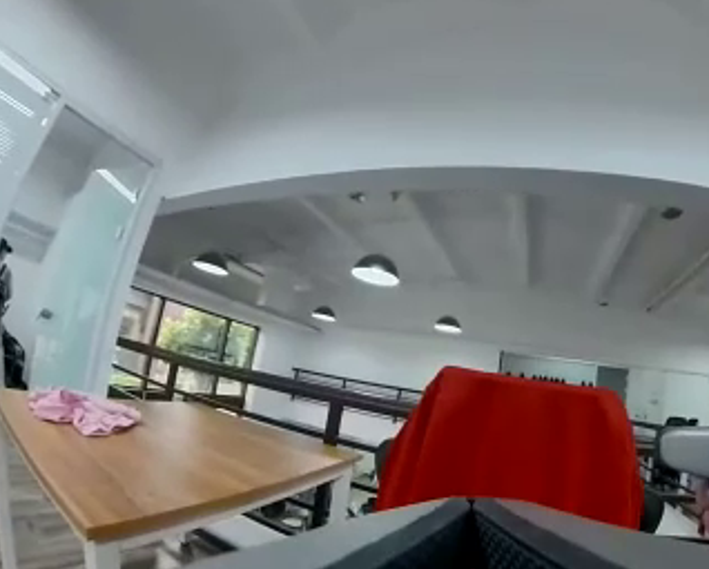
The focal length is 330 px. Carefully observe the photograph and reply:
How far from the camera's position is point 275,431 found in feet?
5.12

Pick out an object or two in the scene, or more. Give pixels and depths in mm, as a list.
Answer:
- red garment (502,445): 384 mm

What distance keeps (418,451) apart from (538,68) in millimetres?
2287

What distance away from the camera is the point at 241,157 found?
267.5cm

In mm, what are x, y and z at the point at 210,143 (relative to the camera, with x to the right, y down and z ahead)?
(-1317, -1245, 3045)

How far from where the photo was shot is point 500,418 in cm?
40.3

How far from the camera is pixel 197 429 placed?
1296 millimetres

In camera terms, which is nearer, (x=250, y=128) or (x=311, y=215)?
(x=250, y=128)

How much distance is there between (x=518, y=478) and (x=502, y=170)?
1.58m

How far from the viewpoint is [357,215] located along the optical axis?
19.256 ft

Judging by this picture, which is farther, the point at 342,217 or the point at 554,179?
the point at 342,217

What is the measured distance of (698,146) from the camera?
3.602ft

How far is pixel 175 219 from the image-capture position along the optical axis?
20.323 feet

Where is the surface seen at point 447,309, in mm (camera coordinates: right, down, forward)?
(2030, 528, 7299)

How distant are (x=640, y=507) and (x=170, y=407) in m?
1.85

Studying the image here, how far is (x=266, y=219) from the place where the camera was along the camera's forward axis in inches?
267.20

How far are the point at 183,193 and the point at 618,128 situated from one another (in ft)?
10.45

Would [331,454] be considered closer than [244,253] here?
Yes
